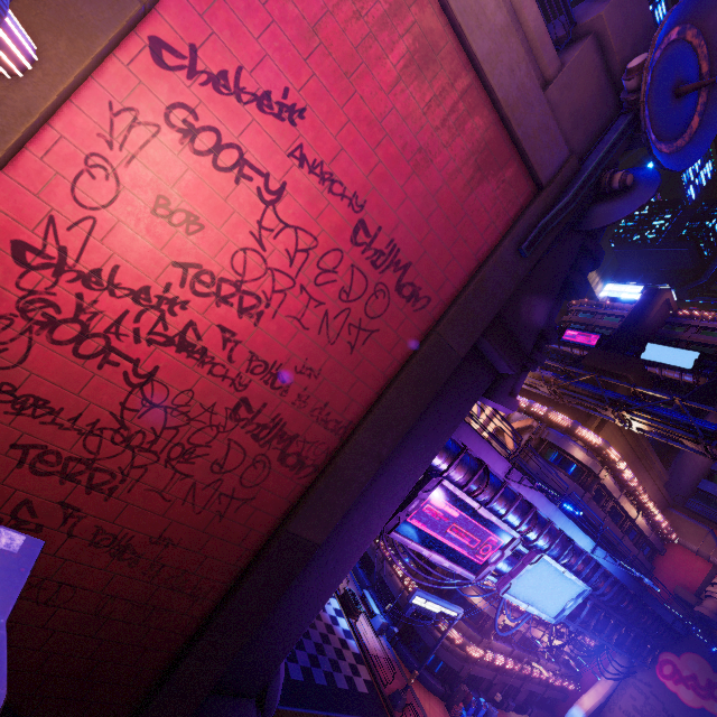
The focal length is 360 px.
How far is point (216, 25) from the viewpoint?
610 centimetres

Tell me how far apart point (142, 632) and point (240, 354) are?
6.87m

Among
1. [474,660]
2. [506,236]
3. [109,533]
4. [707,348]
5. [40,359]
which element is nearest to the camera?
[40,359]

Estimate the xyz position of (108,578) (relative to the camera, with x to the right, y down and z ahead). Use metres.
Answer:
(-5.32, 4.68, 7.62)

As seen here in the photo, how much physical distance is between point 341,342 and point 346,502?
168 inches

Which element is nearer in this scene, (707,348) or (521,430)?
(521,430)

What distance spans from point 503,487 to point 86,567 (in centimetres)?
1496

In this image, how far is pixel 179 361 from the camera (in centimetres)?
716

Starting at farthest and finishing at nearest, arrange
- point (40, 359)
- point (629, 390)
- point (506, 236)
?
point (629, 390) → point (506, 236) → point (40, 359)

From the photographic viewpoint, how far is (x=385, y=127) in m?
7.74

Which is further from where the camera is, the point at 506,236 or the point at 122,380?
the point at 506,236

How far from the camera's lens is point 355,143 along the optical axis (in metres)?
7.56

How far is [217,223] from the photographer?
22.4ft

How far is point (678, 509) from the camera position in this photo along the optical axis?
39781 millimetres

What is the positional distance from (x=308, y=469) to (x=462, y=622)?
87.3 ft

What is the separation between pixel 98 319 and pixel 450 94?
8.79 meters

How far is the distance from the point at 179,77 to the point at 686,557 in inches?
2154

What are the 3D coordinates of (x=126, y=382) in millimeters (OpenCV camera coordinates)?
(-4443, 460, 6852)

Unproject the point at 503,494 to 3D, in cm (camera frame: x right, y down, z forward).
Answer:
(673, 631, 1662)

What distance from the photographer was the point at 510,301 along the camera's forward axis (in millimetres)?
12078

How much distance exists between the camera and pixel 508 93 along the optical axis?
28.0 feet

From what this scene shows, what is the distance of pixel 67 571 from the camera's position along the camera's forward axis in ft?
23.8

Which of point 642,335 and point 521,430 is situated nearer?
point 521,430
